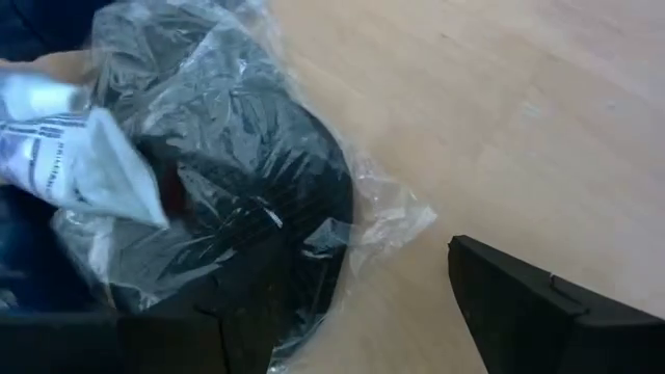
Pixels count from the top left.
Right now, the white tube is 10 cm from the gripper tips.
